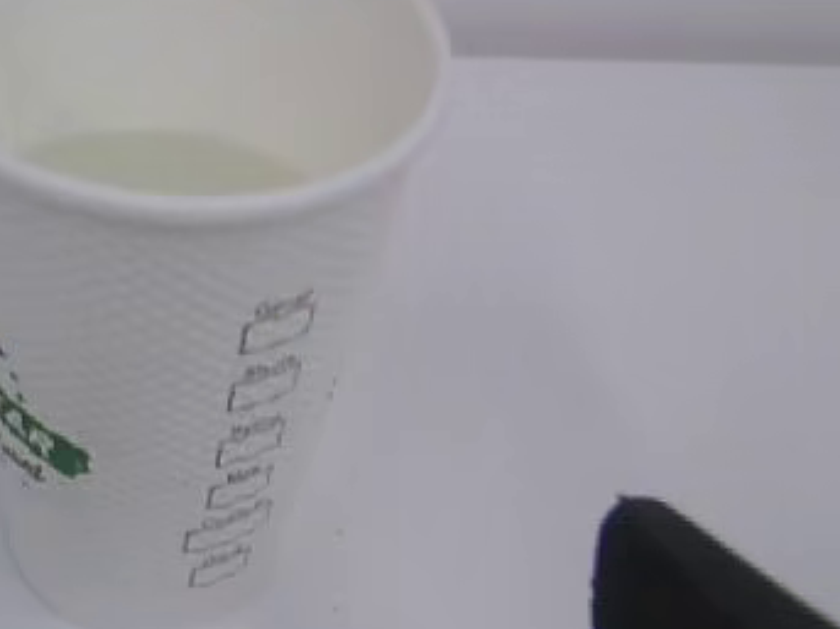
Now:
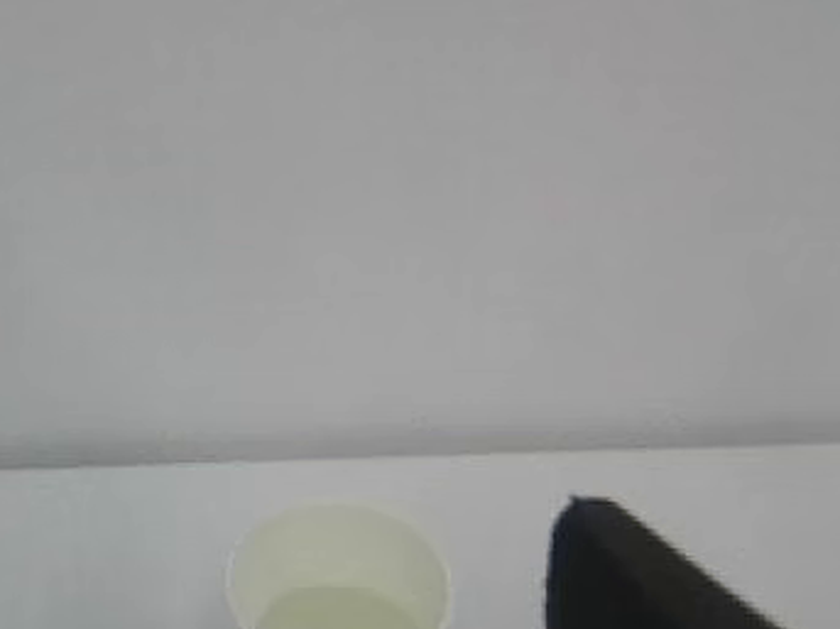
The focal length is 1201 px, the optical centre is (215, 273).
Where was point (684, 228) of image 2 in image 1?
out of view
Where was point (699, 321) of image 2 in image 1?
out of view
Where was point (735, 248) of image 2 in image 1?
out of view
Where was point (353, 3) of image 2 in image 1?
out of view
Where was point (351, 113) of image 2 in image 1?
out of view
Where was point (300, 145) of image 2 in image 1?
out of view
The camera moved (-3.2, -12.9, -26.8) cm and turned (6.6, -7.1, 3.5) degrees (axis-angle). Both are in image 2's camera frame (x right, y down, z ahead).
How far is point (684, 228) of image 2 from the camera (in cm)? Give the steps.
Match in image 1: out of view, so can't triangulate
Depth: about 60.8 cm
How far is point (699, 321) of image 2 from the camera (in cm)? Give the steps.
Match in image 1: out of view, so can't triangulate
Depth: about 64.4 cm
